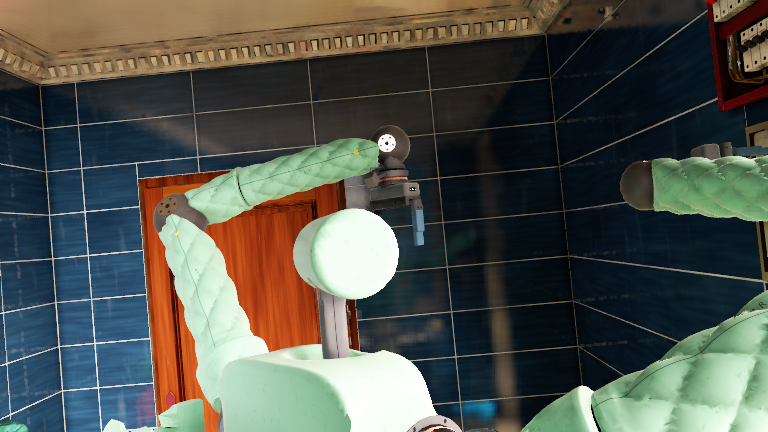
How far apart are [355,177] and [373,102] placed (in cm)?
34.9

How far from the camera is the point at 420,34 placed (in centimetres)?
260.9

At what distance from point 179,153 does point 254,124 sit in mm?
368

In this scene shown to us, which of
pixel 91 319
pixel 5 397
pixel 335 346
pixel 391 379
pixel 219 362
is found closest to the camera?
pixel 391 379

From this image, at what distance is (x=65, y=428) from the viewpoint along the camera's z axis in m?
2.657

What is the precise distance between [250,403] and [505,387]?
6.585ft

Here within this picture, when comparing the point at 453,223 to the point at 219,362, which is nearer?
the point at 219,362

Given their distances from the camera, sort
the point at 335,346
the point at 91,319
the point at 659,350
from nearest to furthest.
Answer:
1. the point at 335,346
2. the point at 659,350
3. the point at 91,319

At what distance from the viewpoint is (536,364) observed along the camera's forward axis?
259.7 cm

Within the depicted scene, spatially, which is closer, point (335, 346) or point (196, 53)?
point (335, 346)

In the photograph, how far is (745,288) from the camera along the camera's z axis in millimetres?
1267

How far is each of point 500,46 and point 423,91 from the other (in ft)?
1.315

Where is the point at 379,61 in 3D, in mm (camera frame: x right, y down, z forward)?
(-20, -700, 2662)

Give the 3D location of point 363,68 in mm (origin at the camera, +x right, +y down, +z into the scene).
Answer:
(-93, -668, 2663)

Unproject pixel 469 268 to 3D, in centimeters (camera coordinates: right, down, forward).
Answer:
(38.1, 23.4, 261.9)

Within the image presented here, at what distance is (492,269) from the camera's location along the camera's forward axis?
2.616 metres

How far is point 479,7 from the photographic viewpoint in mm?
2535

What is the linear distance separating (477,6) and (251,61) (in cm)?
103.2

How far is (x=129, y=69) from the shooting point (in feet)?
8.766

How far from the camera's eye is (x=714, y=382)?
21.02 inches

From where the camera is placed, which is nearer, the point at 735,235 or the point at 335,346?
the point at 335,346

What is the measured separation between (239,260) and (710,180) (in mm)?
2151

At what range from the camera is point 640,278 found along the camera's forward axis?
72.09 inches
